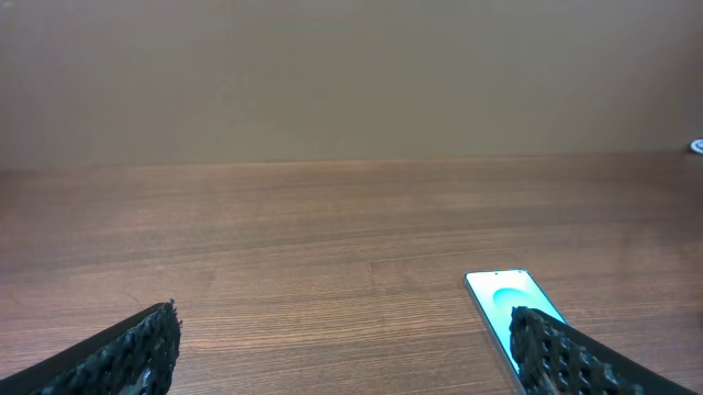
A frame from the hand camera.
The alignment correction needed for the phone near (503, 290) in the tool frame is 0.147 m right and 0.159 m down.
